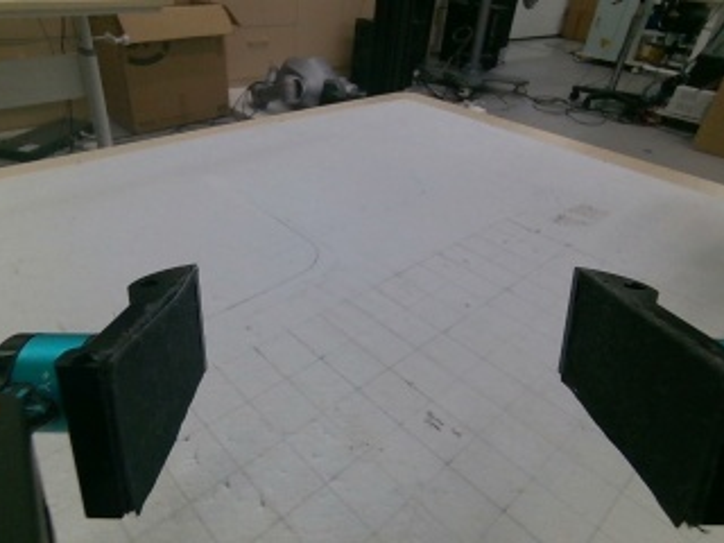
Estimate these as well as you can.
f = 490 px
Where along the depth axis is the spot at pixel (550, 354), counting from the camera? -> 9.5 inches
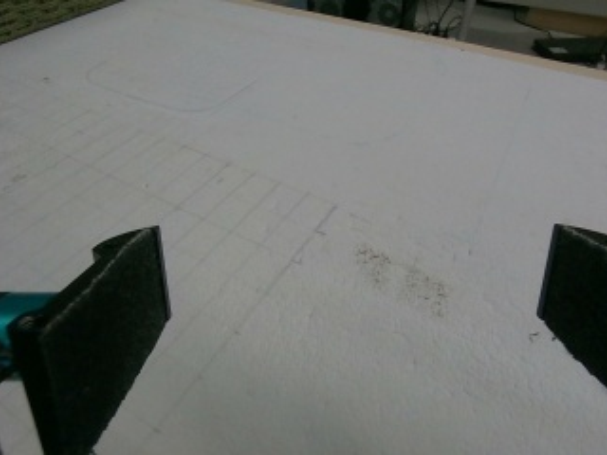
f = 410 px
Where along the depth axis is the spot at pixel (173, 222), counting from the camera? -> 9.0 inches
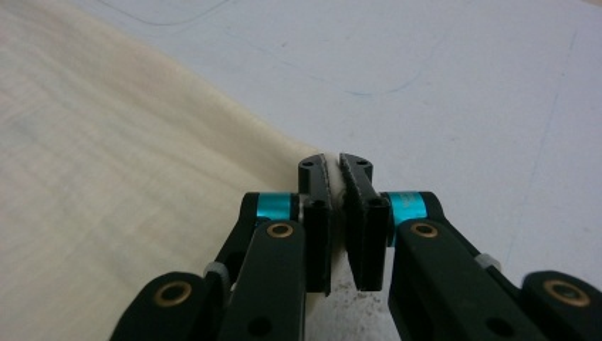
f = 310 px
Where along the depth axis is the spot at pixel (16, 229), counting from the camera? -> 4.5 inches
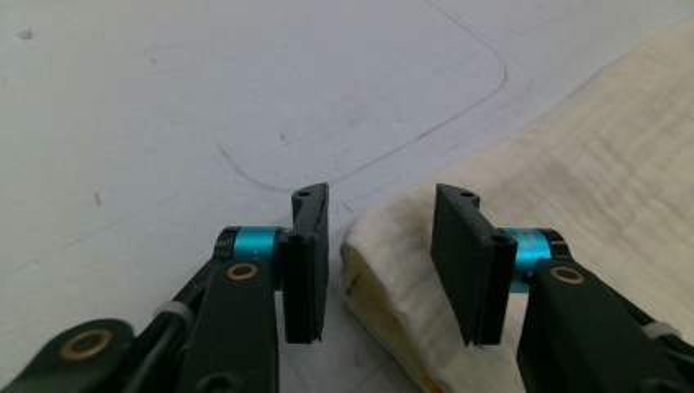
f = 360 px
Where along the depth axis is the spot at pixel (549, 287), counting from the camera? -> 2.5 inches
